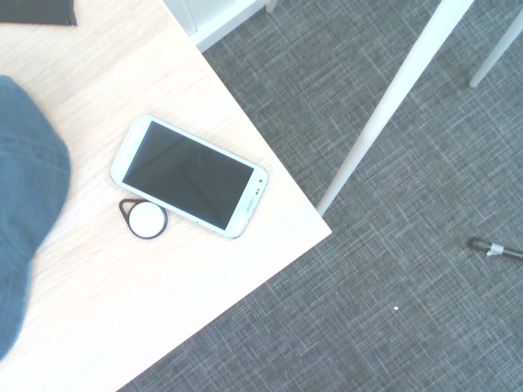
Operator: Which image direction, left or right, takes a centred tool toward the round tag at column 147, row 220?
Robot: Left
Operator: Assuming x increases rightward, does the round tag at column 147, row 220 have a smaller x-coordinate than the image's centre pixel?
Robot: Yes
